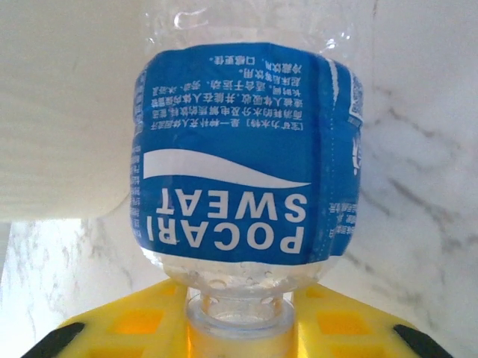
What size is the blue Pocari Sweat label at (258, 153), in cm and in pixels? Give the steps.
True size ≈ 5.2 cm
Endpoints: (133, 147), (360, 158)
Size in pixels = sqrt((360 - 133)^2 + (158 - 147)^2) = 227 px
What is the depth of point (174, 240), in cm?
6.1
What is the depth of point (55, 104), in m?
0.147
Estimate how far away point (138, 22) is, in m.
0.168
